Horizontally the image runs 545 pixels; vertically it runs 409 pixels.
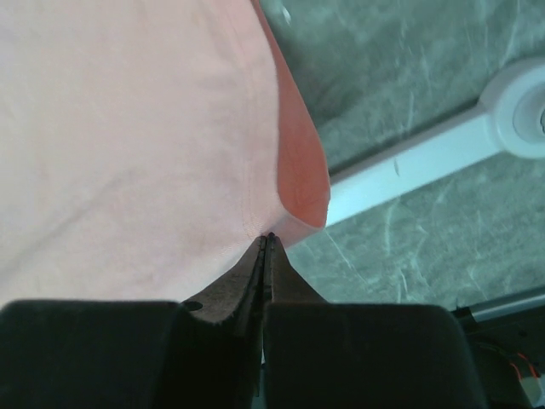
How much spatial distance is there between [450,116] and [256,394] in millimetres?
221

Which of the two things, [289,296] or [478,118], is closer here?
[289,296]

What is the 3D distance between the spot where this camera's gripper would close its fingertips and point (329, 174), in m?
0.128

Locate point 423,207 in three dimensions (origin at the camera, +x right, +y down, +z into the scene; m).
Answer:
(0.113, 0.004, 0.261)

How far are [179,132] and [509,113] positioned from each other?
0.744 feet

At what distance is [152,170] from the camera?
283mm

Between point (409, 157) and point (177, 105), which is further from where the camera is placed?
point (177, 105)

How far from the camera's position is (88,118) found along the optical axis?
10.80 inches

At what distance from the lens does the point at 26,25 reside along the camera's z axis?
0.251 meters

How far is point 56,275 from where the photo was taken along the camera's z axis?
350 mm

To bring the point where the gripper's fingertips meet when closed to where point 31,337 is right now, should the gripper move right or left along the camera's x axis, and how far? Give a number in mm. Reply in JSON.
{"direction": "left", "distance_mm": 19}

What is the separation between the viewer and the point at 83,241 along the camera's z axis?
1.071ft

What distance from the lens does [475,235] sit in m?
0.264

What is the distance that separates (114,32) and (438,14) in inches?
8.73

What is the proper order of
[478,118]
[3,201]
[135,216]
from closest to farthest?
[478,118] → [135,216] → [3,201]

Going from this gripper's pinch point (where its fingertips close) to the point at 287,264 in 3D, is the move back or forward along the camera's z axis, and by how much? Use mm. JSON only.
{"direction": "back", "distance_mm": 39}

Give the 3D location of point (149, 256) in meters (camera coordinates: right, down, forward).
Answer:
(-0.122, 0.050, 0.314)

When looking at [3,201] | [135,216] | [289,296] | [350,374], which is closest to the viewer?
[350,374]

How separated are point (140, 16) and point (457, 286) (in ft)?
1.077

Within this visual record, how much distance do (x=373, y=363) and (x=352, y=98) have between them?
227 millimetres

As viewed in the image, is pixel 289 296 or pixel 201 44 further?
pixel 201 44

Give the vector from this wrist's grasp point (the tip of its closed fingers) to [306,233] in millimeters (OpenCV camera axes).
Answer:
(19, -3, 21)

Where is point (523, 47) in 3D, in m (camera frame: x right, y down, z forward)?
(0.152, -0.097, 0.206)

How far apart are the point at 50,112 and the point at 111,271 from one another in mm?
155

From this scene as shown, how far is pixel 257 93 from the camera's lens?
234 mm

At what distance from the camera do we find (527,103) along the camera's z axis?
195 millimetres

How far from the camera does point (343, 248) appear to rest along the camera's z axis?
0.289 metres
